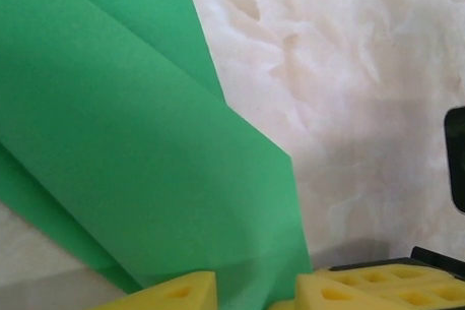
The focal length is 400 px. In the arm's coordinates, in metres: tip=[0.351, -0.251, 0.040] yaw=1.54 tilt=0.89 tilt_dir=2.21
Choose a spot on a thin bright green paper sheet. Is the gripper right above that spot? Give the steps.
Thin bright green paper sheet: at (172, 182)
Where the gripper would land: (229, 282)
Offset right in the image: about -0.015 m
Offset up in the image: about 0.026 m
Image right, in the arm's axes = (cos(yaw), sin(yaw)) = (cos(1.54), sin(1.54)) = (0.031, 1.000)
Image up, in the arm's axes = (-sin(yaw), cos(yaw)) = (-1.000, 0.031)
Move = offset right * image right + offset up * image up = -0.015 * (0.031, 1.000) + 0.026 * (-1.000, 0.031) = (-0.026, -0.014) m
New position = tip + move = (0.351, -0.251) + (-0.026, -0.014) = (0.325, -0.265) m
Distance to move = sqrt((-0.026)^2 + (-0.014)^2) = 0.030 m
Lined up (within 0.02 m)? 0.030 >= 0.02, so no
